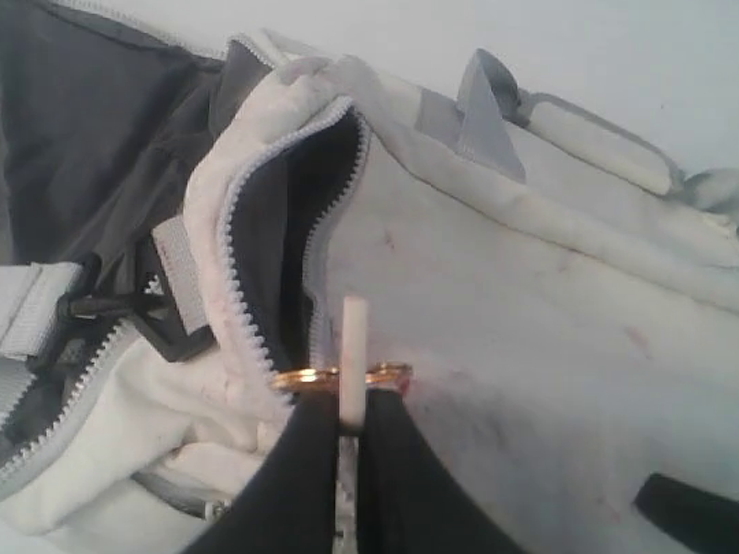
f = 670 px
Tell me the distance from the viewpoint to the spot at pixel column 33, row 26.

Estimated at 0.417 m.

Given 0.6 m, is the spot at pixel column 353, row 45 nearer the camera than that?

Yes.

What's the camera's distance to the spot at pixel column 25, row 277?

Close to 0.280 m.

